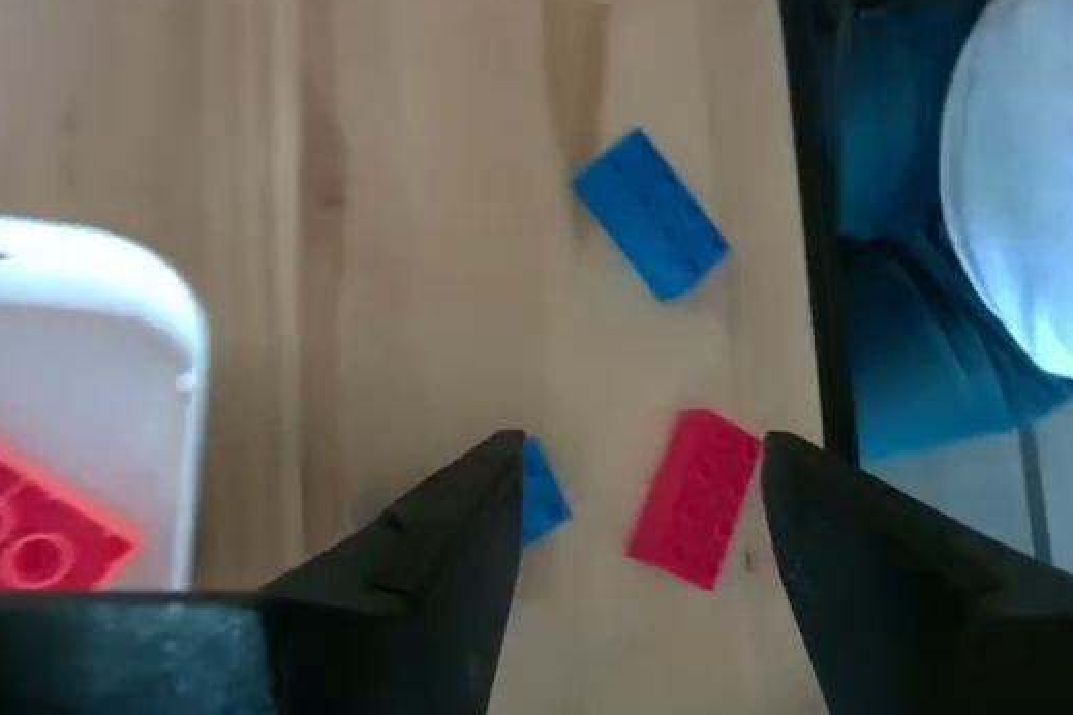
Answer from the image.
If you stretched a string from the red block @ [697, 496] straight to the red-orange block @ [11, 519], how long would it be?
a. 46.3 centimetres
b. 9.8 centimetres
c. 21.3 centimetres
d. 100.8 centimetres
c.
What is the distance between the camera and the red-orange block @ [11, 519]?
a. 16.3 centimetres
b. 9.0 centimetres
a.
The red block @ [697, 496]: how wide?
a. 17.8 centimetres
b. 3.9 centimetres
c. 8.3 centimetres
b.
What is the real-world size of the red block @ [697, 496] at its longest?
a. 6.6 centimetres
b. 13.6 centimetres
a.
